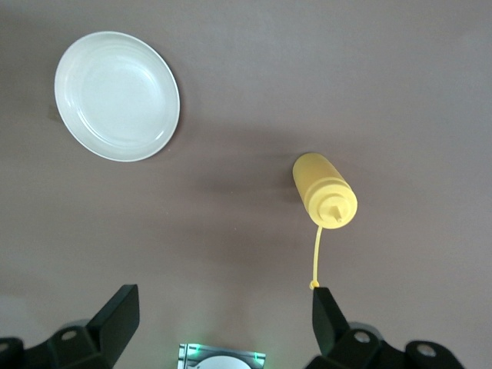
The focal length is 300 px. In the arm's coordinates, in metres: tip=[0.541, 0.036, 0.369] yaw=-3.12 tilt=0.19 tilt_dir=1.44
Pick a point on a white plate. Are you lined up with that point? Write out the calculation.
White plate: at (117, 95)
Going straight down, the gripper lands at: (245, 155)
Gap right in the image: about -0.209 m
Gap up in the image: about 0.104 m
Image right, in the arm's axes = (cos(yaw), sin(yaw)) = (cos(-3.12), sin(-3.12)) = (-1.000, -0.022)
Image up, in the arm's axes = (-sin(yaw), cos(yaw)) = (0.022, -1.000)
Move = gap right * image right + gap up * image up = -0.209 * (-1.000, -0.022) + 0.104 * (0.022, -1.000) = (0.211, -0.099) m
New position = tip + move = (0.541, 0.036) + (0.211, -0.099) = (0.752, -0.063) m
Length of the move = sqrt(0.211^2 + (-0.099)^2) = 0.233 m
Lined up (within 0.02 m)? 0.233 >= 0.02, so no
